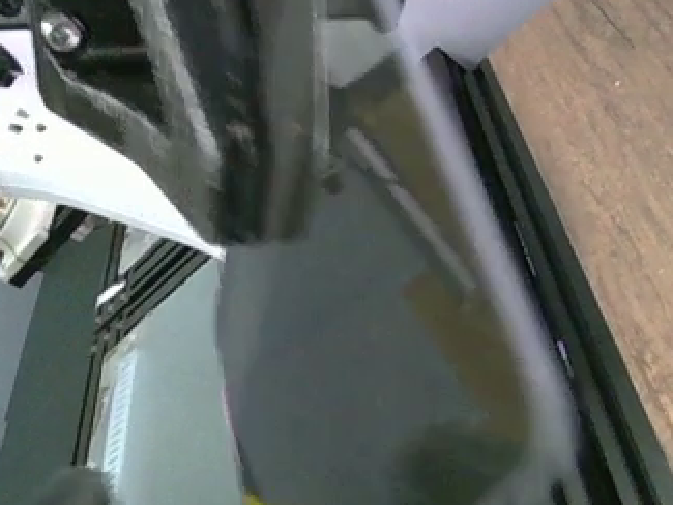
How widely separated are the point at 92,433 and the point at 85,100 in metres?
0.84

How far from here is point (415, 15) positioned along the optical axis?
722 mm

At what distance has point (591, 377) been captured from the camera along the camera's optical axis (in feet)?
1.50

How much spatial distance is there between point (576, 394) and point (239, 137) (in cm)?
41.1

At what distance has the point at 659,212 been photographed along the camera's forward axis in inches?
18.79

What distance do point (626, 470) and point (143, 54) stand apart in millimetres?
363

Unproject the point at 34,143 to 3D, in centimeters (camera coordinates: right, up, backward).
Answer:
(-17.2, 6.2, -43.9)

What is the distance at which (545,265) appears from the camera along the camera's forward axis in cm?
52.0

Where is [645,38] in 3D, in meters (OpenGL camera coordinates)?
(0.198, 0.140, -0.550)

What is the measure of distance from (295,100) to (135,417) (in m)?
0.80

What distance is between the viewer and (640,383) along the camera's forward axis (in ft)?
1.43

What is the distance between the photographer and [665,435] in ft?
1.36

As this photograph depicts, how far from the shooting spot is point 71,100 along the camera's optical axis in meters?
0.13

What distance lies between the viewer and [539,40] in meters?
0.63

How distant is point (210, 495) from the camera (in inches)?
26.11

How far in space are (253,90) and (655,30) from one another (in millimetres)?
525

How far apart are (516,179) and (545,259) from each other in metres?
0.08

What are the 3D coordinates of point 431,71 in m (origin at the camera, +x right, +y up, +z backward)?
(0.082, 0.161, -0.729)
